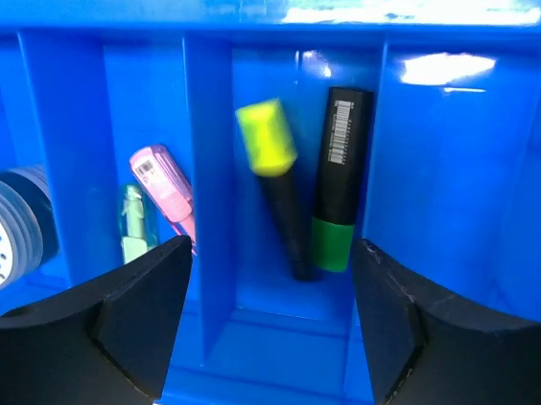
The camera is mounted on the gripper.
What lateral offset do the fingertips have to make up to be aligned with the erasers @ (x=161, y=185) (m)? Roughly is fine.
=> Estimate: 0.07 m to the left.
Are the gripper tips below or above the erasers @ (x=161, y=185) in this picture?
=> The gripper tips appear below the erasers @ (x=161, y=185) in the picture.
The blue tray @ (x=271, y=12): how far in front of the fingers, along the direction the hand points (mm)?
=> About 47 mm.
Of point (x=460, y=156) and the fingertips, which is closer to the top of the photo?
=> Point (x=460, y=156) is nearer the top of the photo than the fingertips.
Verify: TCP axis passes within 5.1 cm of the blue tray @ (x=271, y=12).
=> No
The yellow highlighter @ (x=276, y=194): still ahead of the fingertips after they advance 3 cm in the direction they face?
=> Yes
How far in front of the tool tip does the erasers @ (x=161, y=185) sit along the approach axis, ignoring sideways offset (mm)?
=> Approx. 74 mm.
